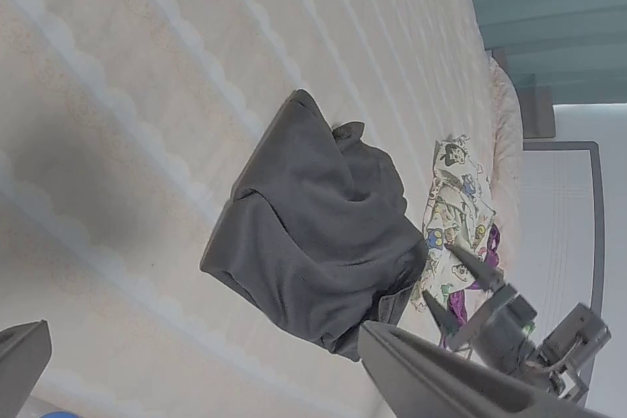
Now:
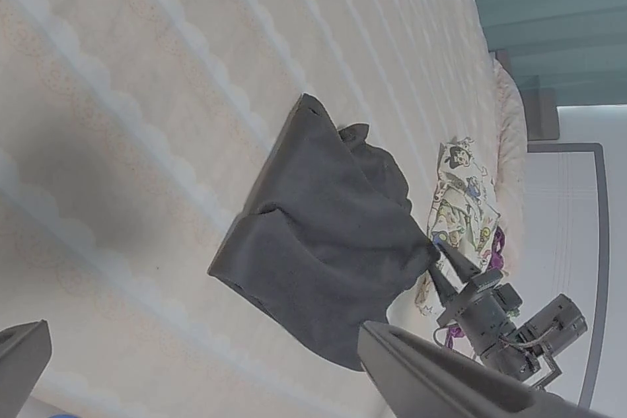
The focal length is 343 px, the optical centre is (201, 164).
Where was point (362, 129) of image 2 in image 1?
[357, 127]
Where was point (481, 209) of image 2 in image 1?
[476, 206]
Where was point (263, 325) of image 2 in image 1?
[257, 322]
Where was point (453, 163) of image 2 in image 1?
[448, 160]
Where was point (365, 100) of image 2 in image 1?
[361, 98]
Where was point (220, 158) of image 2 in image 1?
[214, 155]
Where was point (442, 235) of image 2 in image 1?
[438, 232]
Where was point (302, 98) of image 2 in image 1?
[295, 93]
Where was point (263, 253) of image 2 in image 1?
[256, 249]
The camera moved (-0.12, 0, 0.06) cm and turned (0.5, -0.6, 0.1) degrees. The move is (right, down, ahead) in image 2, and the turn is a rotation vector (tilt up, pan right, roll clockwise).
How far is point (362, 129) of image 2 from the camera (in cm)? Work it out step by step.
Match in image 1: (357, 127)
Lens distortion: too large to triangulate
Depth by eye ≈ 32.7 cm
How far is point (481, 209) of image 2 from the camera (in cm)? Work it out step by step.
Match in image 1: (476, 206)
Lens distortion: too large to triangulate
Depth by eye ≈ 53.0 cm
